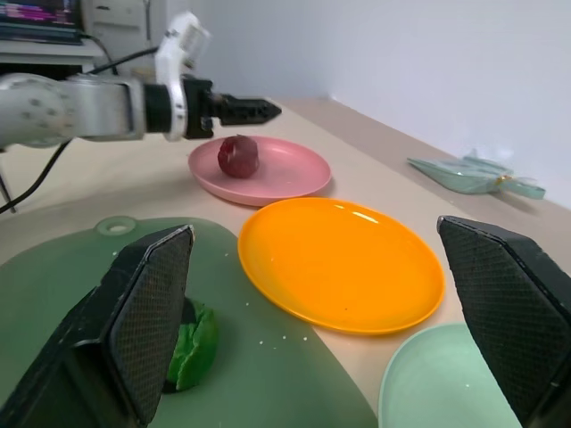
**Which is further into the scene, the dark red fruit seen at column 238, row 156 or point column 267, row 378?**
the dark red fruit seen at column 238, row 156

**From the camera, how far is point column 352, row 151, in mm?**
635 mm

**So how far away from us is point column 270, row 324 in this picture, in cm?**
27.6 cm

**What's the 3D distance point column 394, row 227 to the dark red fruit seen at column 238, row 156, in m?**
0.209 m

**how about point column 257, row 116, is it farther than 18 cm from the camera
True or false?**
true

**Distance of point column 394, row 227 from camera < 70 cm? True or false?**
true

